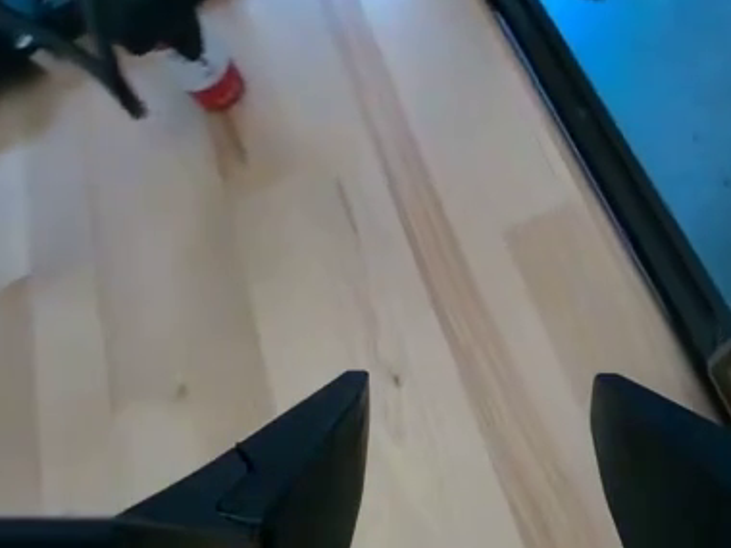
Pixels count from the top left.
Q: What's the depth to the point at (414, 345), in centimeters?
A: 31
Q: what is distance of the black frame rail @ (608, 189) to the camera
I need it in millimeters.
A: 306
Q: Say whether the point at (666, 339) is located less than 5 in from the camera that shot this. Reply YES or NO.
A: NO
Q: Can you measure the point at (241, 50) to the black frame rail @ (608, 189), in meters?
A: 0.27
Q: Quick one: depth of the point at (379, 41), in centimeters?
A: 40
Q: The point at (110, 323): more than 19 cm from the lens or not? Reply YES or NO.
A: YES
